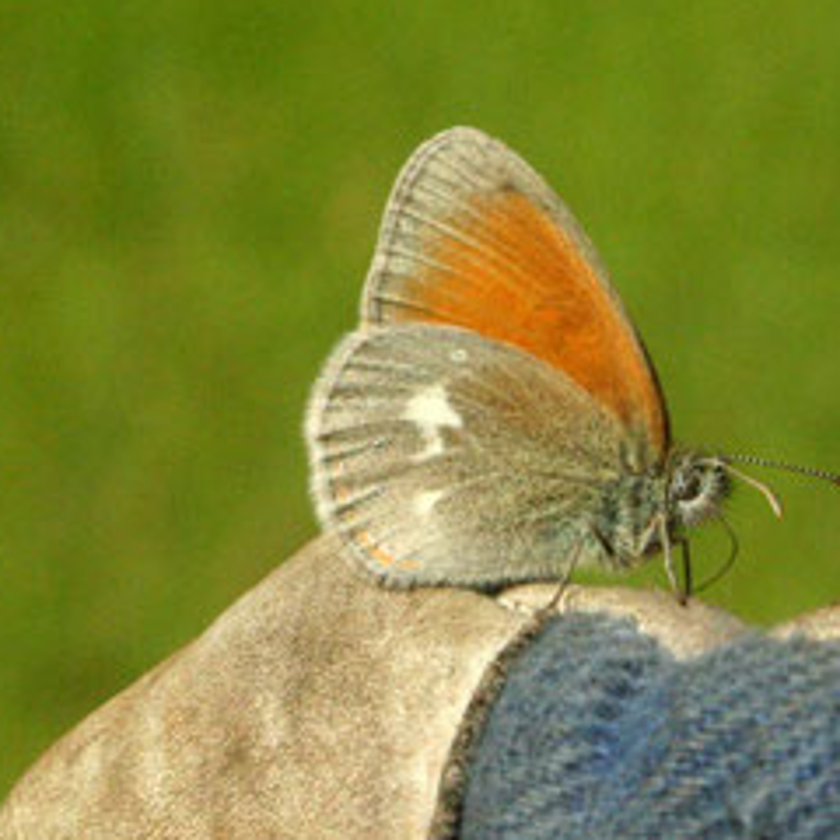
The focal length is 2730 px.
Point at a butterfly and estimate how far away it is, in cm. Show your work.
Location: (502, 397)
Opposite edges: (404, 166), (572, 572)
Span in pixels = √((572 - 404)² + (572 - 166)²) = 439 px
Real span ≈ 2.0 cm
Depth = focal length · real span / span in pixels = 2730 · 2.0 / 439 = 12.4 cm
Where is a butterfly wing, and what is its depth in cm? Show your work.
Location: (456, 456)
Opposite edges: (306, 414), (596, 498)
Span in pixels = √((596 - 306)² + (498 - 414)²) = 302 px
Real span ≈ 1.4 cm
Depth = focal length · real span / span in pixels = 2730 · 1.4 / 302 = 12.7 cm
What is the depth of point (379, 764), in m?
0.104
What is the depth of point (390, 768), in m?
0.104
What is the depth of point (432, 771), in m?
0.103
